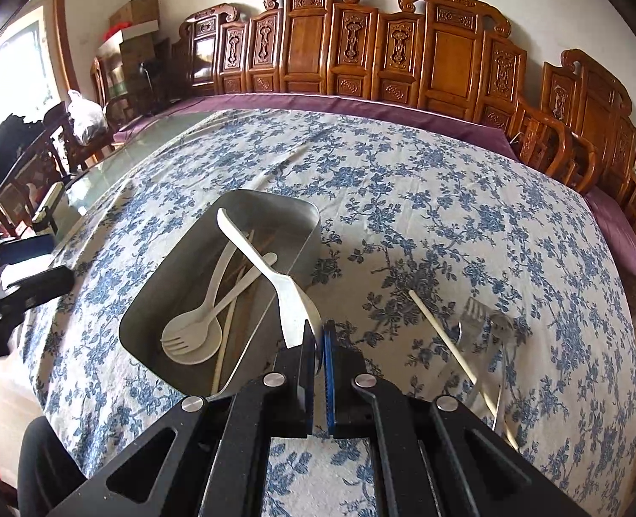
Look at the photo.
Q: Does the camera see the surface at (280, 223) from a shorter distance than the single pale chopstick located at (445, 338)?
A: no
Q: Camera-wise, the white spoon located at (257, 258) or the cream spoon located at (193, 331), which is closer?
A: the white spoon
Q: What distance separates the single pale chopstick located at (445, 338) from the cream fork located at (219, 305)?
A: 21.4 centimeters
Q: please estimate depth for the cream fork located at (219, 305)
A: 23.4 centimeters
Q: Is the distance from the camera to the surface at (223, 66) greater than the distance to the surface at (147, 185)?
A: yes
